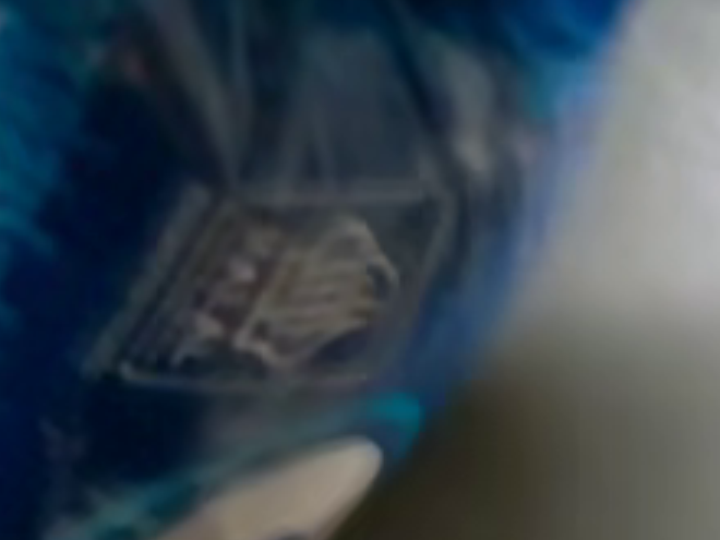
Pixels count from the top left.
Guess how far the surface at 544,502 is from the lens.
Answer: 87 millimetres.
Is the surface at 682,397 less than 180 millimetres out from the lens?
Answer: Yes.
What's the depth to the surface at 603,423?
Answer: 85 millimetres.
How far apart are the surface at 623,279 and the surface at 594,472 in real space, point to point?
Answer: 15 millimetres.
